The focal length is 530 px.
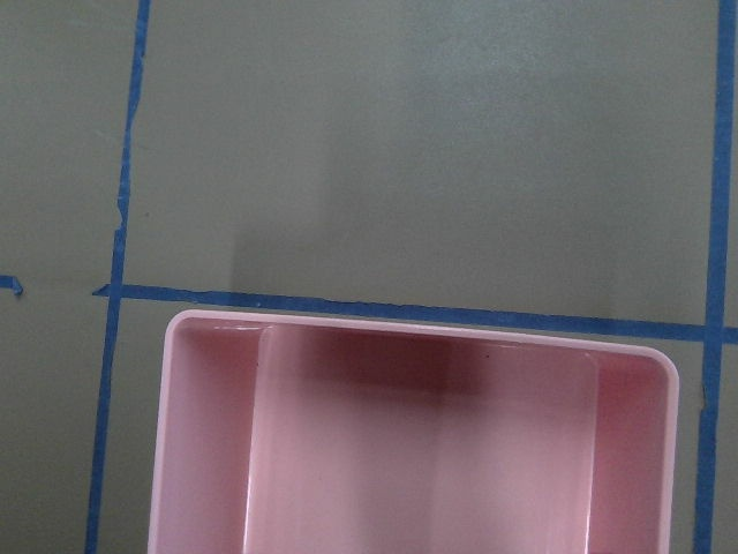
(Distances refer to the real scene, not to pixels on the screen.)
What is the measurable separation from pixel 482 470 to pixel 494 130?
0.725ft

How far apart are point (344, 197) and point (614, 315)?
0.192 metres

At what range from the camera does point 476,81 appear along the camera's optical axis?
0.358 meters

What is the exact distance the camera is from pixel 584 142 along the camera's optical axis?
1.128 feet

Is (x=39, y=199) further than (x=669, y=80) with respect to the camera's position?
Yes

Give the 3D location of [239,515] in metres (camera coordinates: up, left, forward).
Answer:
(-0.162, 0.089, 0.360)

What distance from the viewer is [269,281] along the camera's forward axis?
0.377m

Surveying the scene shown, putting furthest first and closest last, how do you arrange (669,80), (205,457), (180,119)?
(180,119) → (669,80) → (205,457)

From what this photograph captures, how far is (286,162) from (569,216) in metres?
0.196

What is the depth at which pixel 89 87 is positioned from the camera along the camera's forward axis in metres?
0.412

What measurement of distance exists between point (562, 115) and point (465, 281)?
12.4 centimetres

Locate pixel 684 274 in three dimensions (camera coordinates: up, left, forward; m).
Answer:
(0.001, -0.194, 0.329)

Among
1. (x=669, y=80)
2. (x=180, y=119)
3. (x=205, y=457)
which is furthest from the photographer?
(x=180, y=119)

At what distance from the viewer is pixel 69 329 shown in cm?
40.4

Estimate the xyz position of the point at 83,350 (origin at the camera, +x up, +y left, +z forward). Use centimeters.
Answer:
(-5.6, 21.6, 40.1)

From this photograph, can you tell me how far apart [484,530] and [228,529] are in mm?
165

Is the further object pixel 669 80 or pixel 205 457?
pixel 669 80

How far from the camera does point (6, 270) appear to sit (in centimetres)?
41.7

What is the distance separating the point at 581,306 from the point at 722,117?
0.145 metres

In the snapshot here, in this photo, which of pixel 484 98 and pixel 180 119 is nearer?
pixel 484 98

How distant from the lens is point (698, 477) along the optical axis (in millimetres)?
321

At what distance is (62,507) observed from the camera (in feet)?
1.304

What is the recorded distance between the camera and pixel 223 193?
38.7cm
